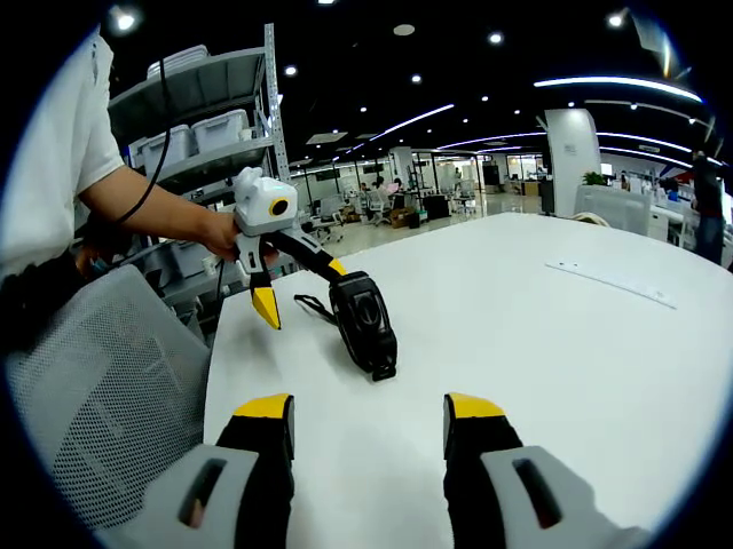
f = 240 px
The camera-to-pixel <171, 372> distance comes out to 19.8 cm.
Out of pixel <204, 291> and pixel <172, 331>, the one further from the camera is pixel <204, 291>.
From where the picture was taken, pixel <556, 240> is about 50.8 cm away.
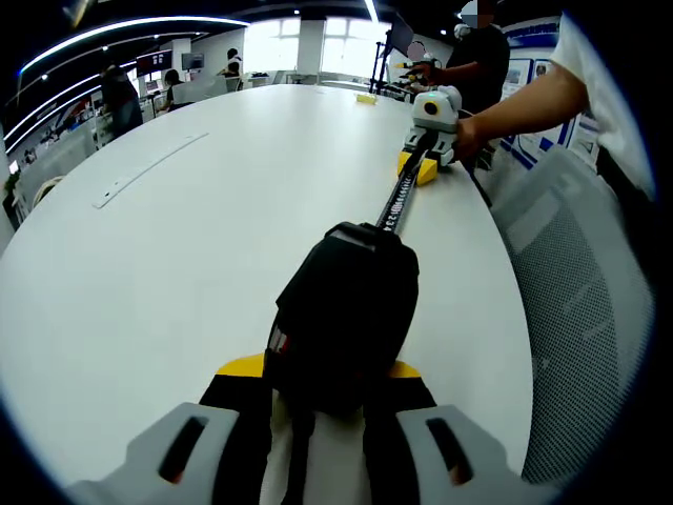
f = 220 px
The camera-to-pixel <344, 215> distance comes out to 22.4 cm.
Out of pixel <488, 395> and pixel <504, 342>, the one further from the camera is pixel <504, 342>.
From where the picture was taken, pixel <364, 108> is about 72.8 cm away.
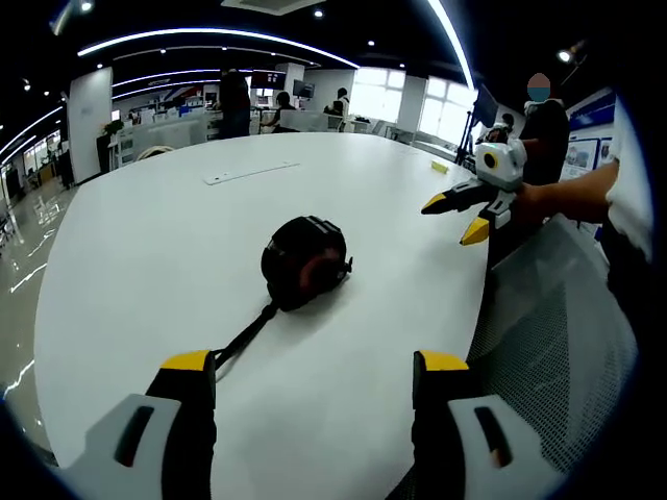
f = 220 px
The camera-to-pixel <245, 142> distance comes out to 87.5 cm.
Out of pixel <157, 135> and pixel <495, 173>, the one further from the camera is pixel <157, 135>.
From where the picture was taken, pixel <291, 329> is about 20.4 cm away.
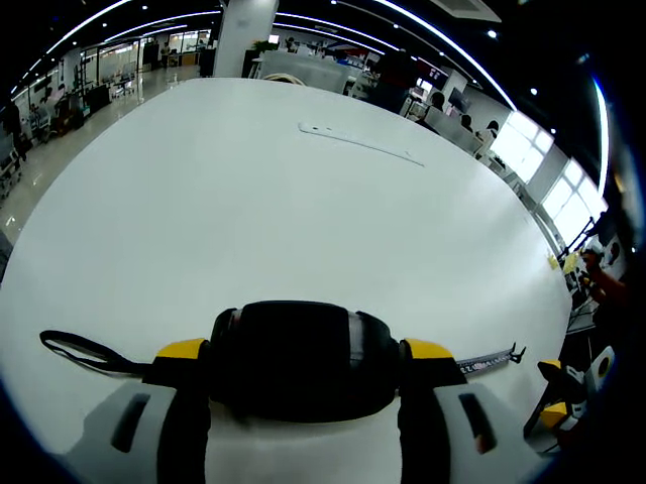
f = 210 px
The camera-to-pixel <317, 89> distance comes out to 73.2 cm.
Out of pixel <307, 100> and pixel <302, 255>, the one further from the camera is pixel <307, 100>.
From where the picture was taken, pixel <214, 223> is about 17.6 cm away.
